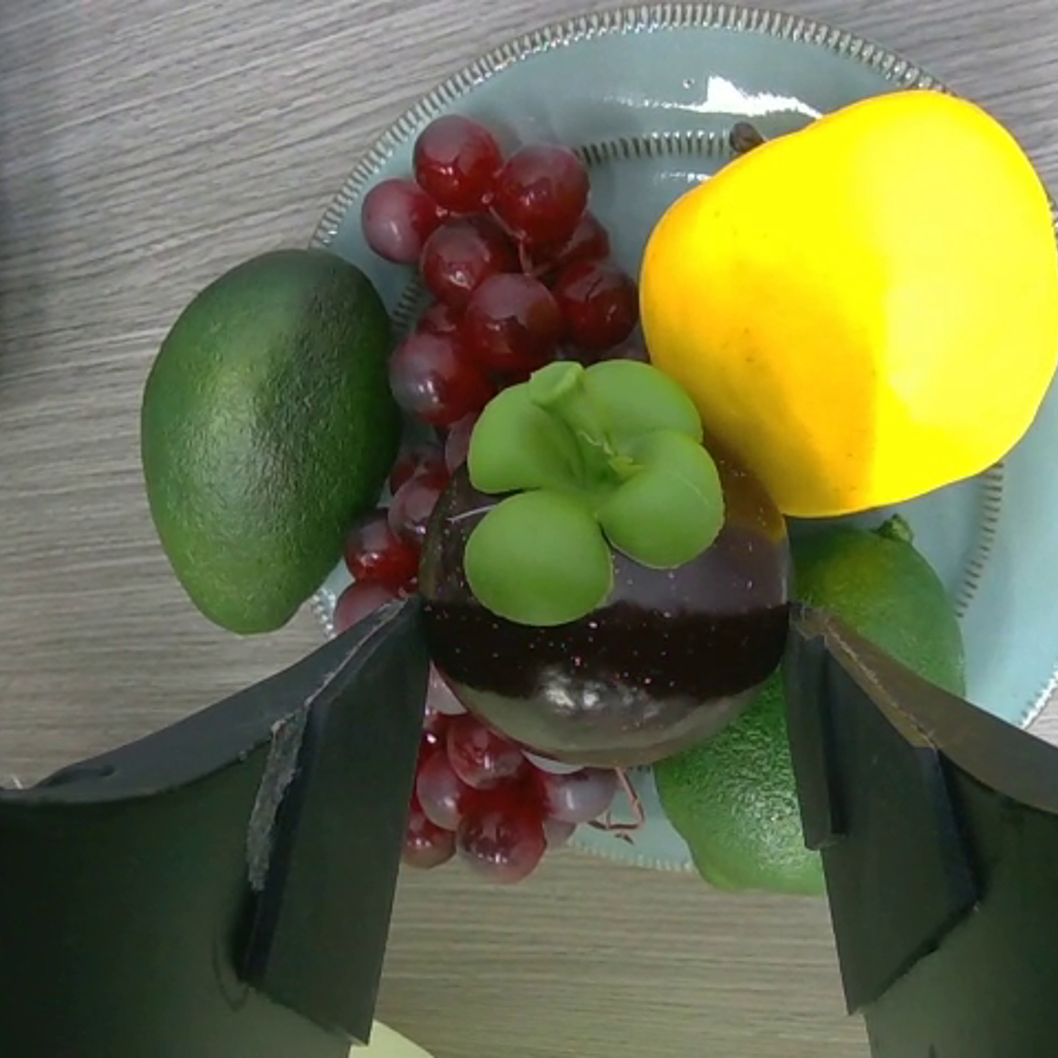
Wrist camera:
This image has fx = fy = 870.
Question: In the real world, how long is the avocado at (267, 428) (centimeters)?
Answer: 8.8 cm

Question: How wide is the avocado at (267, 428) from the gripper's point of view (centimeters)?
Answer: 5.7 cm

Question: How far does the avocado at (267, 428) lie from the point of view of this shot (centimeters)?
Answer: 18.6 cm

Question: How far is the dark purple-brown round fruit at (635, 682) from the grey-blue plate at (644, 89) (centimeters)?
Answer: 14.3 cm

